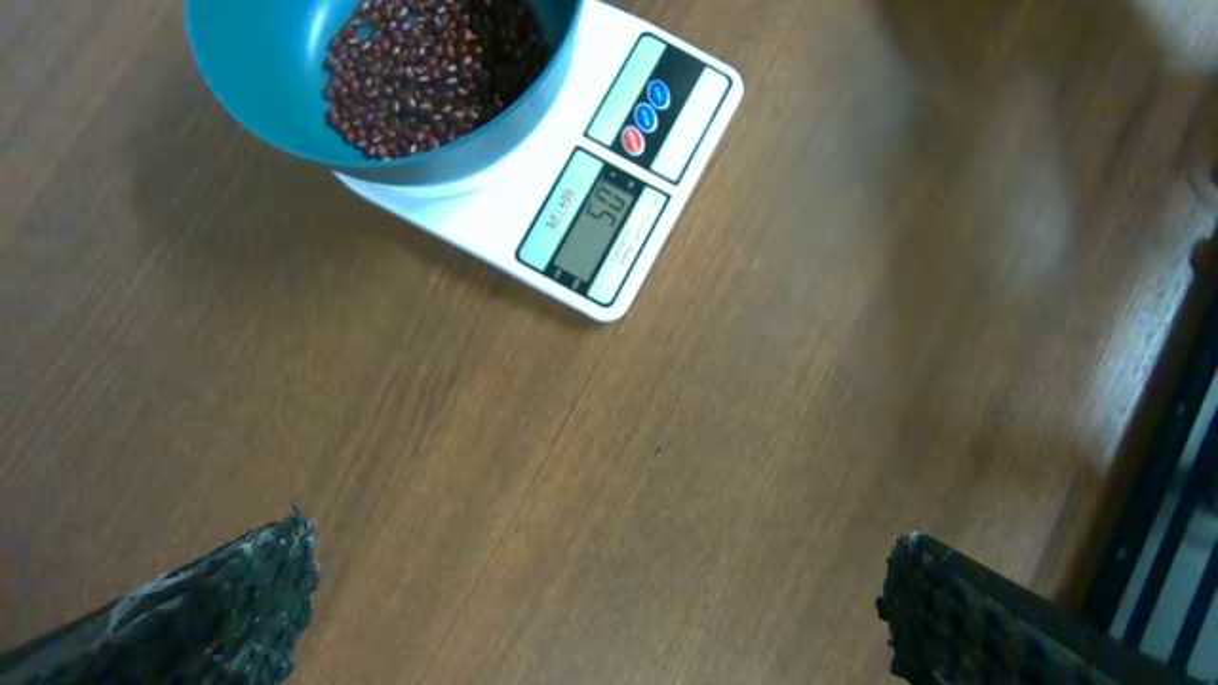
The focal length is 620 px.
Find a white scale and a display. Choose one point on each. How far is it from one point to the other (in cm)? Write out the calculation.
White scale: at (564, 215), depth ≈ 31.5 cm
Display: at (606, 208), depth ≈ 31.7 cm
Gap across the image ≈ 2.2 cm
Depth gap = 31.7 - 31.5 = 0.2 cm
Distance = √(gap across the image² + depth gap²) = √(2.2² + 0.2²) = 2.2 cm
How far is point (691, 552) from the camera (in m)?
0.30
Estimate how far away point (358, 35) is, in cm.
31.0
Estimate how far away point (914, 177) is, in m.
0.33
